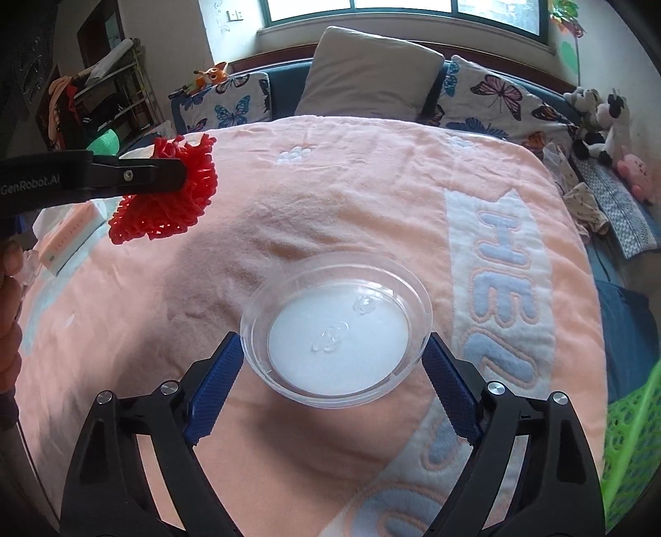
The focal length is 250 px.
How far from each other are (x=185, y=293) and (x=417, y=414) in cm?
17.8

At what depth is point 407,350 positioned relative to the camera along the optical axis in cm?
12.9

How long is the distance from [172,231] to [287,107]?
1.13 m

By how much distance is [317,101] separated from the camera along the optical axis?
85.7cm

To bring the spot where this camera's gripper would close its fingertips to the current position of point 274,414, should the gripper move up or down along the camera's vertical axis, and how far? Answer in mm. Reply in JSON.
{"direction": "down", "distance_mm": 42}

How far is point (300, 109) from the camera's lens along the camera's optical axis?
3.028ft

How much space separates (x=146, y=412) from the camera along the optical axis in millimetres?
54

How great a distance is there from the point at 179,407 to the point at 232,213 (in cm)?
19.6

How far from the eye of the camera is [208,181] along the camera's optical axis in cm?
13.0

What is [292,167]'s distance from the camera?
26.7cm

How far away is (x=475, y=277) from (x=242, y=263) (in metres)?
0.17

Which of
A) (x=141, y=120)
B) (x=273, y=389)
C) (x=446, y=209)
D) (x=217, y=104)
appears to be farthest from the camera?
(x=141, y=120)

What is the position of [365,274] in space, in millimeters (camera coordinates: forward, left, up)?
(162, -21, -5)

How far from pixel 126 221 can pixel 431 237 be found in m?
0.21

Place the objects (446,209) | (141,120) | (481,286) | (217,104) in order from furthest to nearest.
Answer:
(141,120), (217,104), (446,209), (481,286)

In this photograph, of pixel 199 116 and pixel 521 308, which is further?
pixel 199 116

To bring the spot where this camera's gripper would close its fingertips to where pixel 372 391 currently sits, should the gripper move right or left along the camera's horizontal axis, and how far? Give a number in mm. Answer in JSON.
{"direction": "right", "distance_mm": 19}

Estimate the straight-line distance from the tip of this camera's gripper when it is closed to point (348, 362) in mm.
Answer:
17

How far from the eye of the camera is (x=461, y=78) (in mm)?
651

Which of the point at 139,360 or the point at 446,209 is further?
the point at 446,209

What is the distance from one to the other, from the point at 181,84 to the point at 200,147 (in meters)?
1.74

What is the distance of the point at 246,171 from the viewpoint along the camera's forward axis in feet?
0.91

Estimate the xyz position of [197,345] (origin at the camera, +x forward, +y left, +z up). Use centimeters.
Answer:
(14.5, 8.9, -5.2)

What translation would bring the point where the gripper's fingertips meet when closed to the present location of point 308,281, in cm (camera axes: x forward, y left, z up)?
(3.6, 1.7, 2.6)

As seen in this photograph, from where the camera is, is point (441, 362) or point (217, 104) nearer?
point (441, 362)

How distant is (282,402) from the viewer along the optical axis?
0.12 meters

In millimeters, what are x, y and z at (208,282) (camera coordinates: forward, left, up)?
(177, 94, -12)
